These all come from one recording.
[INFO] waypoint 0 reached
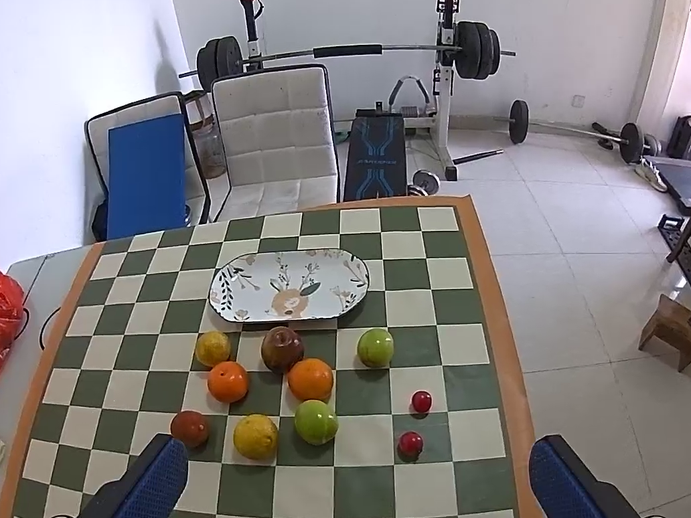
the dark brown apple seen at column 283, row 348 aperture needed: 7 cm
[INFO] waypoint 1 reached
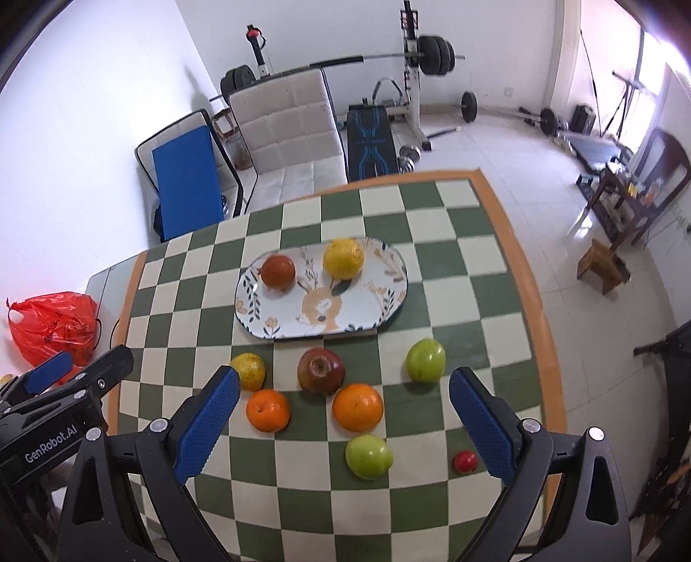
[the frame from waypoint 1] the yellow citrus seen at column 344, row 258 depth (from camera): 38 cm
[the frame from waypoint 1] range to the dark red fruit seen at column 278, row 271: 40 cm
